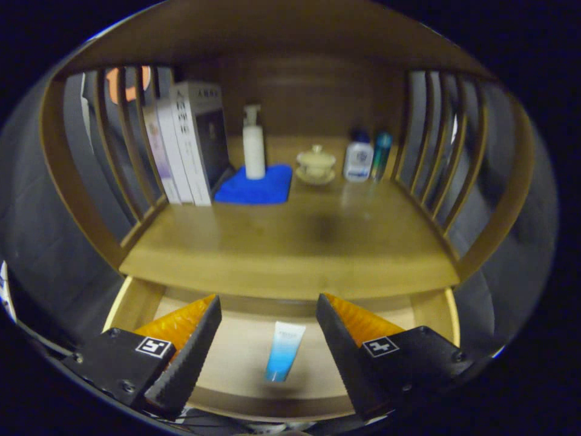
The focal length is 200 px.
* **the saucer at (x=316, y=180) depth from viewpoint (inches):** 15.6
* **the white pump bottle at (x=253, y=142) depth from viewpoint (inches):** 14.4
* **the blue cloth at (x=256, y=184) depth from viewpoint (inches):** 14.9
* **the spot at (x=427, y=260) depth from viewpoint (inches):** 9.2
